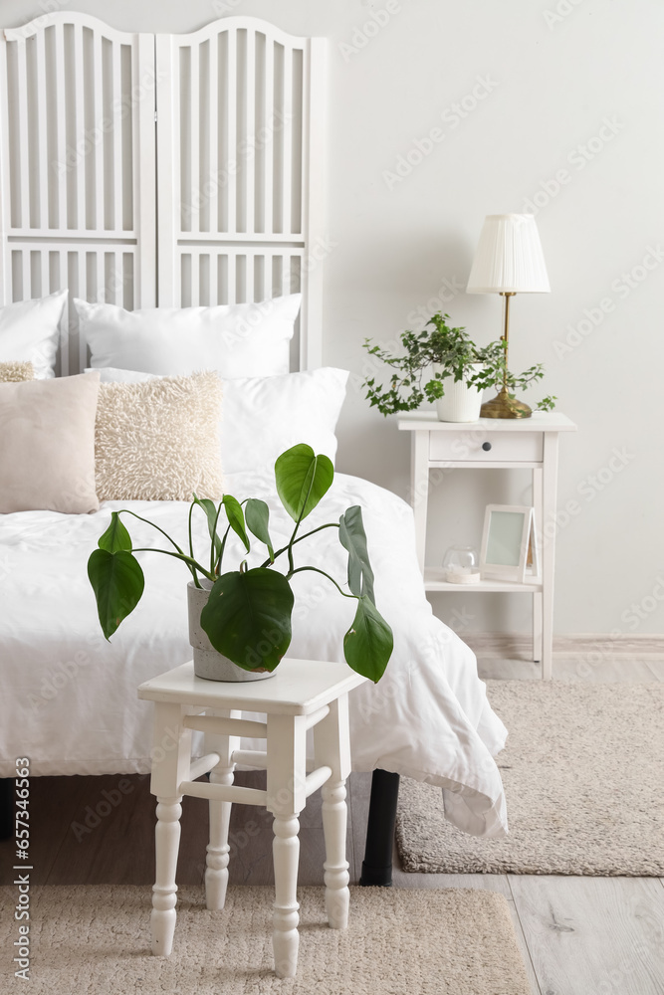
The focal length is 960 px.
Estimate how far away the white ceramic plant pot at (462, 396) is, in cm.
287.9
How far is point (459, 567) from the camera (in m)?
2.975
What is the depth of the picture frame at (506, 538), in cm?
303.7
